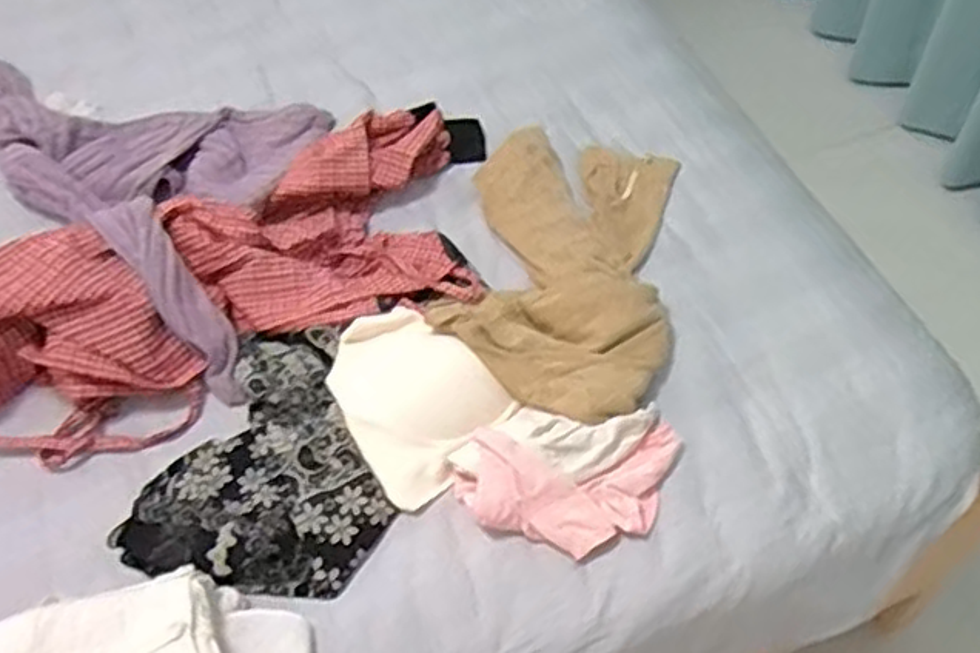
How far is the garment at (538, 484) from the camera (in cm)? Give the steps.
Edges: (453, 485), (675, 462)
Physical size ≈ 20.4 cm
Apparent size = √((675 − 453)² + (485 − 462)²) = 223 px
Focal length ≈ 880 px
Depth = focal length × physical size / apparent size = 880 × 20.4 / 223 = 80.5 cm
